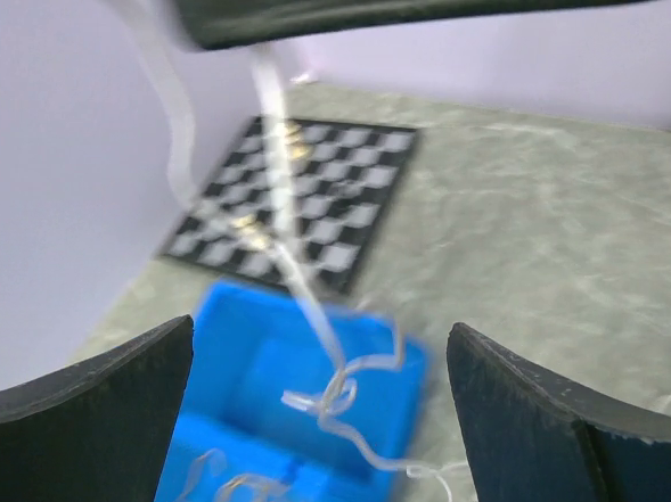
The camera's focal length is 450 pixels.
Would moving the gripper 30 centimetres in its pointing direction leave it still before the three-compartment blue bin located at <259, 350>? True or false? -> false
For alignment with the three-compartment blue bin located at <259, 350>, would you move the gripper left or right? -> left
